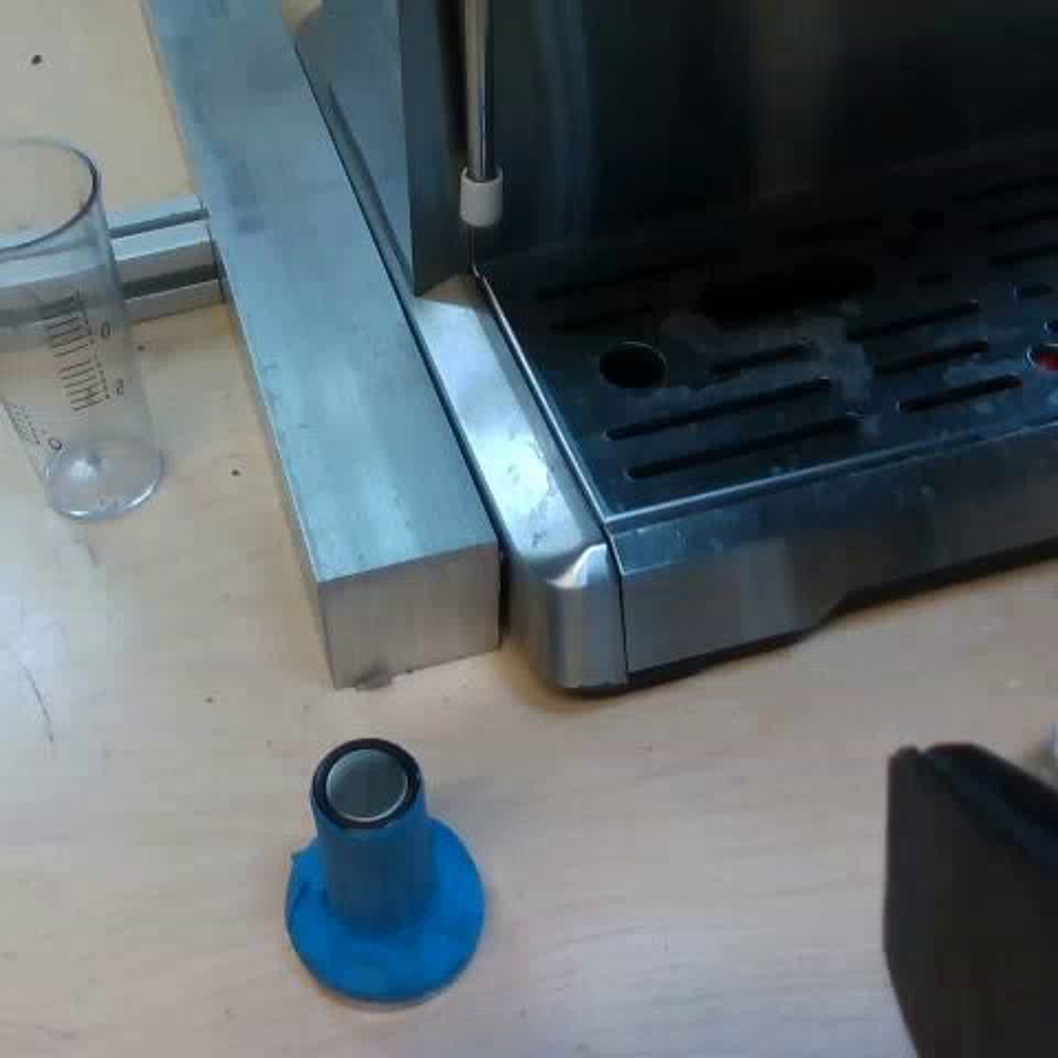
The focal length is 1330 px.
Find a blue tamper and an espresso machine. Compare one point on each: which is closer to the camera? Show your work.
Blue tamper: at (384, 902), depth: about 31.4 cm
Espresso machine: at (717, 254), depth: about 41.9 cm
Compare the depths: 31.4 < 41.9
Closer: blue tamper
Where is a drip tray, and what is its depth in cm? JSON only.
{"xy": [801, 395], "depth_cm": 37.8}
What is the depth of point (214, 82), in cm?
51.4
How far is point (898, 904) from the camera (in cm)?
11.9
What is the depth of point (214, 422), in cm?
47.0
